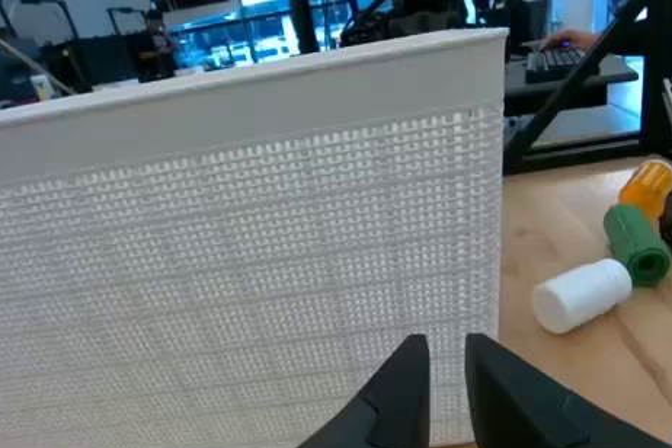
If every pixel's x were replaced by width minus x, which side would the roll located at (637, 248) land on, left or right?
left
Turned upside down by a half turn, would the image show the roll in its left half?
yes
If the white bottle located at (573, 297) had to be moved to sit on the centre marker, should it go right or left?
left
